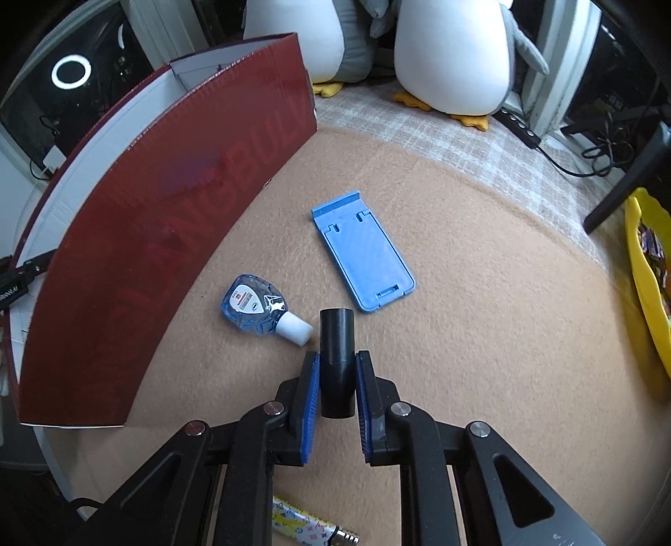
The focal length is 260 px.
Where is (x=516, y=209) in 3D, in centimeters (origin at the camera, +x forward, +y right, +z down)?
(16.2, 14.3, -6.5)

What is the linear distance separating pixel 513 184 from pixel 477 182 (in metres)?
0.039

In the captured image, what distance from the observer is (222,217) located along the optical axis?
0.163 metres

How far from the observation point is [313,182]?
0.185 m

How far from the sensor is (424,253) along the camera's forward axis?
0.157 m

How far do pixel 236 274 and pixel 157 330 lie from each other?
0.234 ft

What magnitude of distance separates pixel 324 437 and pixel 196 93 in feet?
0.653

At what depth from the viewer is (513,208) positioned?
0.533 feet

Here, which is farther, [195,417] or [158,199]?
[195,417]

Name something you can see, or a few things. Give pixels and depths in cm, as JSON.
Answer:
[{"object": "smooth black tube", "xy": [336, 357], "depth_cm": 11.1}]

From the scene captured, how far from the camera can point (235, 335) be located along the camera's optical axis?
151 mm

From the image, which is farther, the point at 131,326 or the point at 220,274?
the point at 220,274

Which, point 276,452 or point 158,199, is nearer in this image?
point 276,452

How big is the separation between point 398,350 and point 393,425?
0.070 m

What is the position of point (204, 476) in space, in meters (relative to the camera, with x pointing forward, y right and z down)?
(0.050, -0.036, 0.050)

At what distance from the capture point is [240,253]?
0.557ft

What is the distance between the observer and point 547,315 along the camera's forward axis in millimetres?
133

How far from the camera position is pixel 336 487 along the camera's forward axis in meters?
0.115
